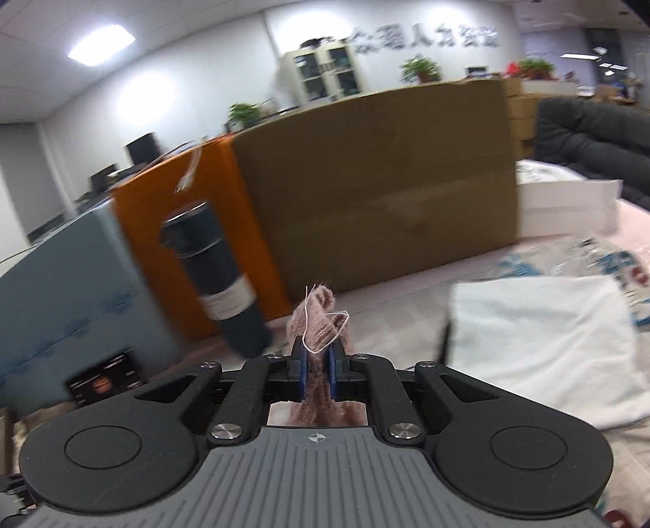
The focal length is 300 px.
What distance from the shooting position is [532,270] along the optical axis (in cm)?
36.9

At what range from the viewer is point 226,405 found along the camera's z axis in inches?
2.62

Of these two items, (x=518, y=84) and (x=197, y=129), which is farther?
(x=197, y=129)

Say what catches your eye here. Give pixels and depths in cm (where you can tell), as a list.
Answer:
- pink knit [319,321]
- white folded cloth [540,337]: 25.7 cm

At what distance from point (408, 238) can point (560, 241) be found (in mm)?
273

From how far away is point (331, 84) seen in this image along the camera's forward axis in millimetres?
2873

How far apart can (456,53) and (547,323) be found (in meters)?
4.233

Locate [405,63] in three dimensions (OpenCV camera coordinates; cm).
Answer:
(103.5, -252.5, 293.4)

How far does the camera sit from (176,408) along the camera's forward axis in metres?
0.062

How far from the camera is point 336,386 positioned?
88 millimetres

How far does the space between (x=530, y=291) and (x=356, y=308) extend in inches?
9.67

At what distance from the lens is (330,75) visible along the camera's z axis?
283.1cm

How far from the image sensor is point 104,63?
2153mm

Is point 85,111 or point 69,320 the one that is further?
point 85,111

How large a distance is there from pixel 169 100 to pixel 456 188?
3.684 m

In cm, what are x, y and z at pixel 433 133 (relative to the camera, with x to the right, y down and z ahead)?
(15.8, -19.4, 37.1)

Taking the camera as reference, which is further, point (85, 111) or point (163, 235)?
point (85, 111)

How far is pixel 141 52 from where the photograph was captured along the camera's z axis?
2.435 meters
